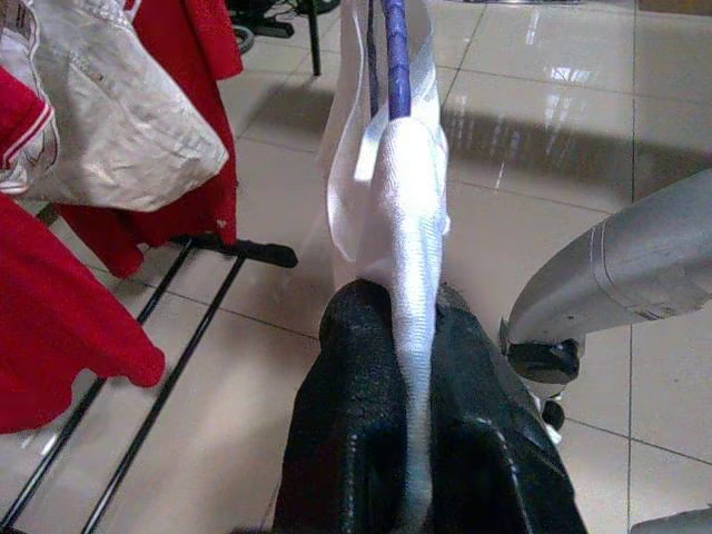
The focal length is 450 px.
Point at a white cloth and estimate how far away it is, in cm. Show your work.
Location: (139, 147)
Endpoints: (124, 207), (133, 28)
Size in pixels = sqrt((133 - 124)^2 + (207 - 28)^2) = 179 px
Actual size: about 23.1 cm
Distance = focal length * actual size / size in pixels = 450 * 23.1 / 179 = 58.1 cm
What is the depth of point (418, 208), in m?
0.069
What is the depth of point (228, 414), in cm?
82.3
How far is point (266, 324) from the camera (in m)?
0.916
